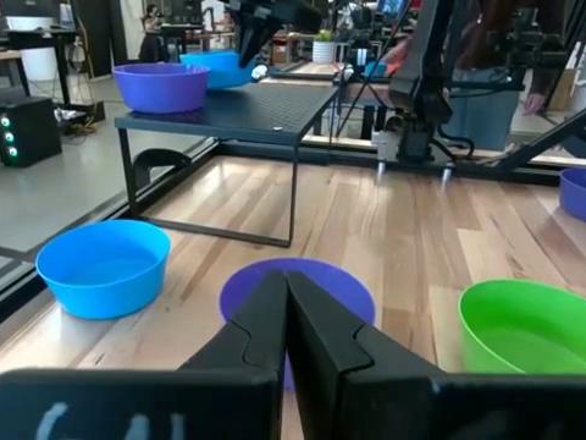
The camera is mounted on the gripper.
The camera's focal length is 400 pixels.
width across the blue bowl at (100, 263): 11.0 centimetres
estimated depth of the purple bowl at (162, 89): 44.0 centimetres
